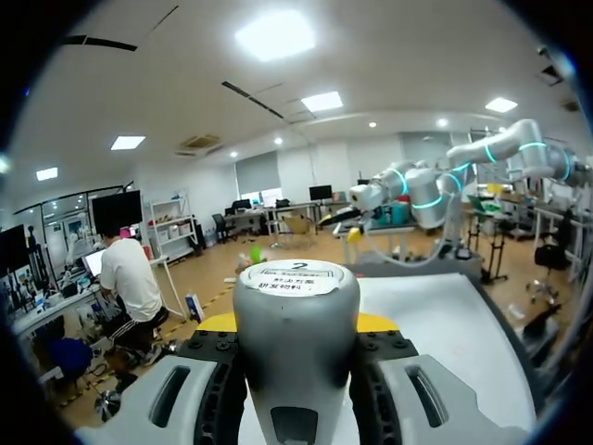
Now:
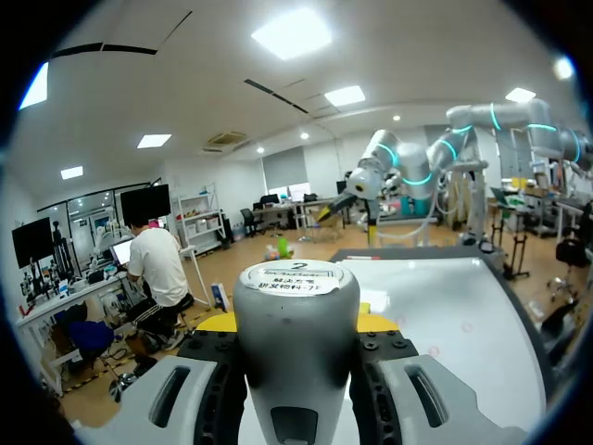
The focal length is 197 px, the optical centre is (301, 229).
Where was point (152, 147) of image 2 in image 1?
[125, 149]
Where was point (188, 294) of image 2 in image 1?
[162, 307]
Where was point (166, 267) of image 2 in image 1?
[138, 280]
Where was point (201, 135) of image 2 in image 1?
[175, 138]
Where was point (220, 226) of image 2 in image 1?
[191, 232]
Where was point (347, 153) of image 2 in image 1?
[321, 159]
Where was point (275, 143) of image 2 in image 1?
[249, 147]
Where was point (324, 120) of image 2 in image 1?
[300, 126]
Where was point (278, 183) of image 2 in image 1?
[250, 188]
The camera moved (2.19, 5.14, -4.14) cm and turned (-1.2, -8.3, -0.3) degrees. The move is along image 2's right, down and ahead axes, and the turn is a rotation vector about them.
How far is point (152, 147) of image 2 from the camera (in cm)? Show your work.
In image 1: (125, 149)
Lens distortion: too large to triangulate
Estimated depth ≈ 289.1 cm
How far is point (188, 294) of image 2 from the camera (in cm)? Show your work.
In image 1: (162, 307)
Lens distortion: too large to triangulate
Estimated depth ≈ 139.0 cm
